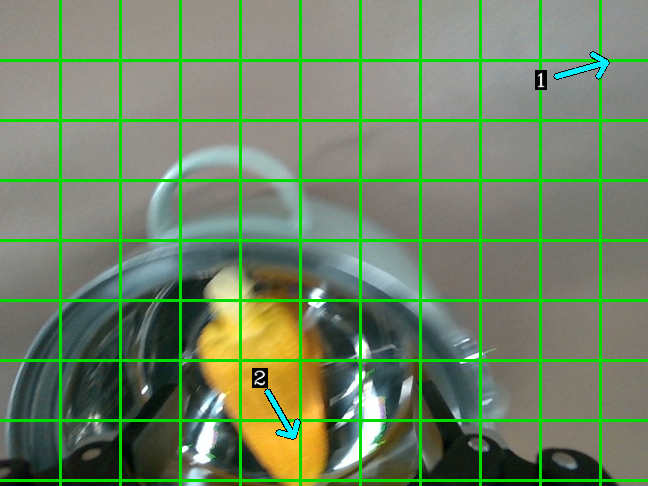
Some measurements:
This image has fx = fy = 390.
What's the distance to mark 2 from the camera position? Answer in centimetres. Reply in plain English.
Its depth is about 20.3cm.
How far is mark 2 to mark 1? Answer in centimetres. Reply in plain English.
It comes to 31.4cm.
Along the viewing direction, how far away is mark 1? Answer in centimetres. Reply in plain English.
It's roughly 26.7cm from the lens.
